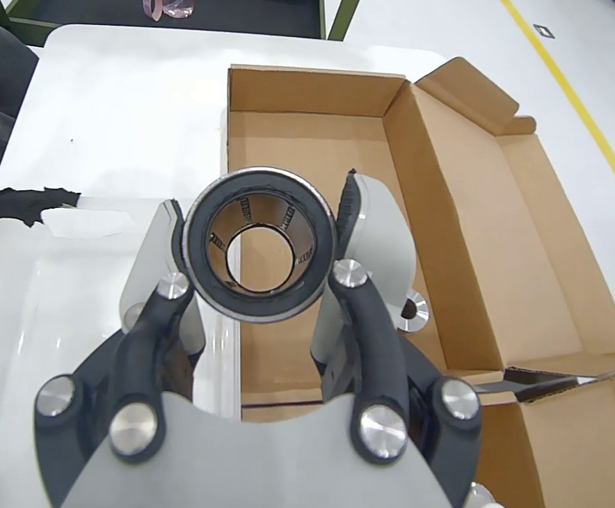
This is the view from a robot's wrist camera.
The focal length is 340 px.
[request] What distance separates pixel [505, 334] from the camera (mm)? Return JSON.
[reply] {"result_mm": 300}
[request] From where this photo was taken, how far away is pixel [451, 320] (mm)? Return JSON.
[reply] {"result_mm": 334}
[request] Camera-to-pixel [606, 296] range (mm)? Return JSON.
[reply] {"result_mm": 430}
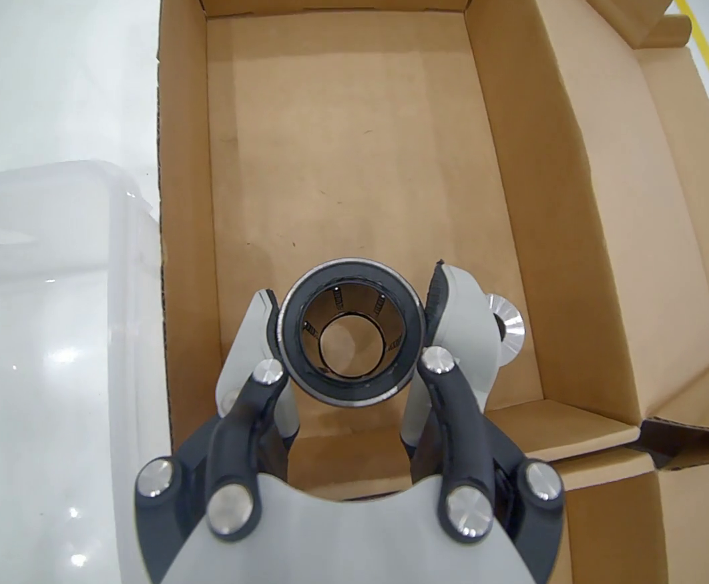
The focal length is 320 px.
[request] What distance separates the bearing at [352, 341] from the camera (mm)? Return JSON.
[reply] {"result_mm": 203}
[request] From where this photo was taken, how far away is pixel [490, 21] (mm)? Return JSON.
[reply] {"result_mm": 215}
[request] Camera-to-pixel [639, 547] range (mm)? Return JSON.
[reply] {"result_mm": 145}
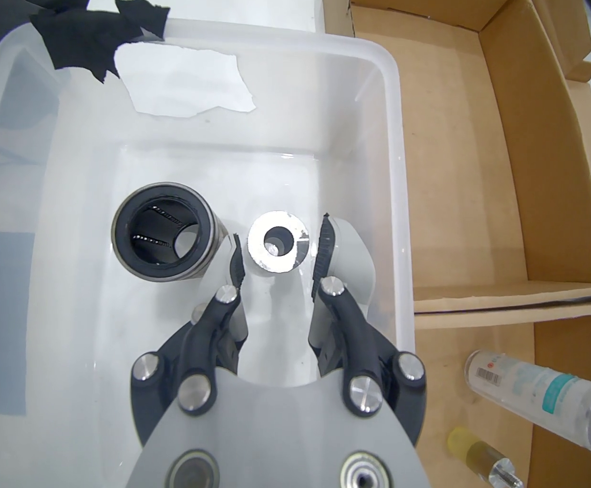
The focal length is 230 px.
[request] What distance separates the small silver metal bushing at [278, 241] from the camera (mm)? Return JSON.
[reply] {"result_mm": 147}
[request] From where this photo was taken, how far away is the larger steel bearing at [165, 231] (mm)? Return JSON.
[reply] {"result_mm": 153}
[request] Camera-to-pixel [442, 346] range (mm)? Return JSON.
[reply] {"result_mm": 199}
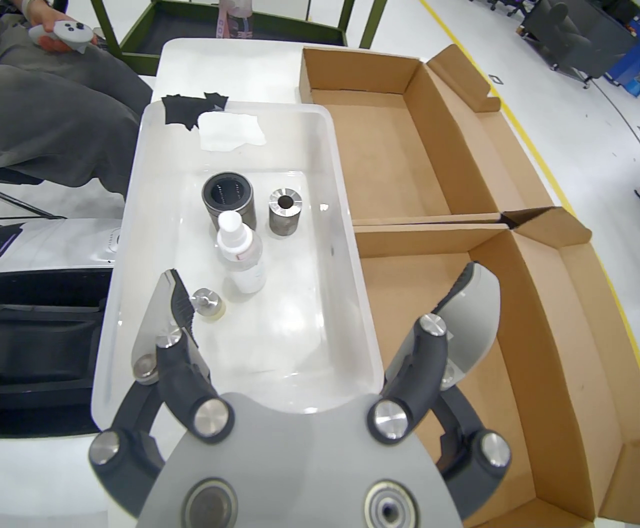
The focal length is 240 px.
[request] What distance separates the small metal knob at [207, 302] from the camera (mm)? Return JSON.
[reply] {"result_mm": 224}
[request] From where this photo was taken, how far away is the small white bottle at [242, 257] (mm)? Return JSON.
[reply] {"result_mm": 191}
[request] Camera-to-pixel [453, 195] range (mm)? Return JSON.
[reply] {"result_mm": 356}
